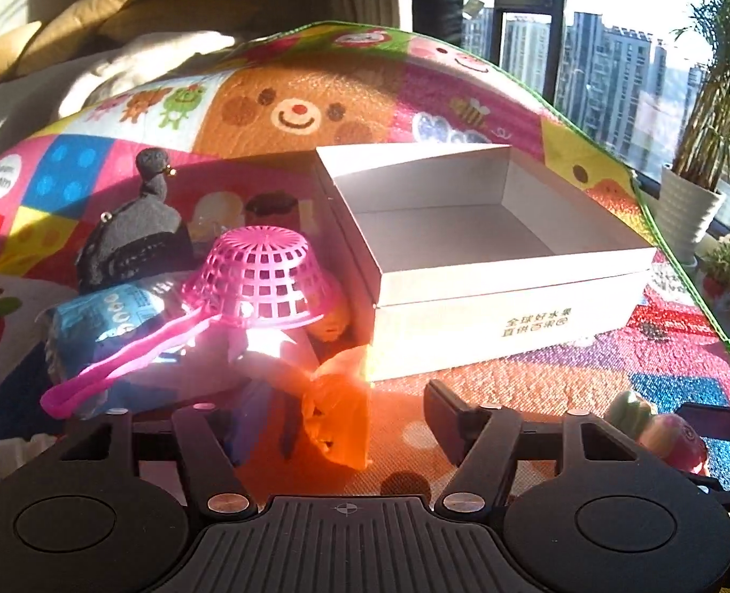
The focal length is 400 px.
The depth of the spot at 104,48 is 28.0 inches.
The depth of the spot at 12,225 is 12.2 inches.
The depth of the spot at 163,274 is 7.9 inches.
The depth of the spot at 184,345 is 6.6 inches.
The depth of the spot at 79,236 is 12.5 inches.
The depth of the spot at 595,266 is 8.0 inches.
